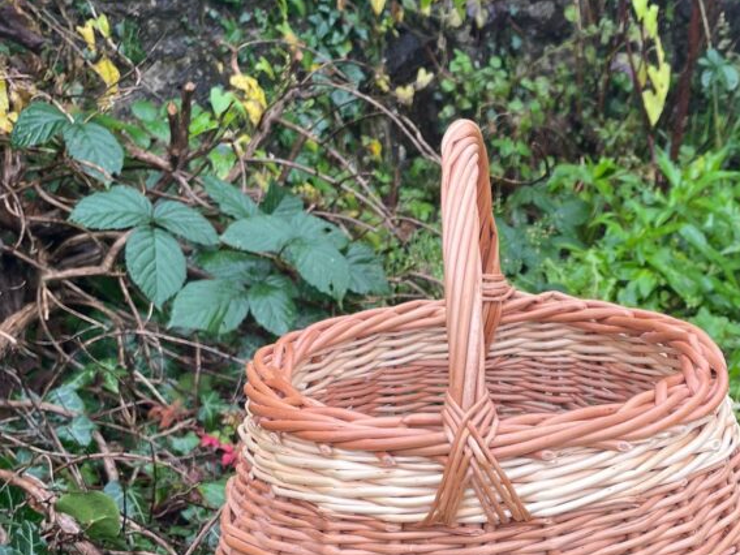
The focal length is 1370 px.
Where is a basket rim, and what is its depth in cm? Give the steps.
Location: (513, 427)
Endpoints: (246, 386), (726, 374)
Size in the image = sqrt((726 - 246)**2 + (386 - 374)**2) = 480 px
Physical size ~ 28.4 cm
Depth = focal length * physical size / size in the image = 1370 * 28.4 / 480 = 81.1 cm
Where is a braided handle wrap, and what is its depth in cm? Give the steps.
Location: (470, 332)
Endpoints: (464, 117), (490, 521)
Size in the image = sqrt((490 - 464)**2 + (521 - 117)**2) = 405 px
Physical size ~ 23.1 cm
Depth = focal length * physical size / size in the image = 1370 * 23.1 / 405 = 78.1 cm
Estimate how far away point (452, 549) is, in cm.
76.3
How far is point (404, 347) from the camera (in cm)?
107.6
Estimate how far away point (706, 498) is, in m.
0.815
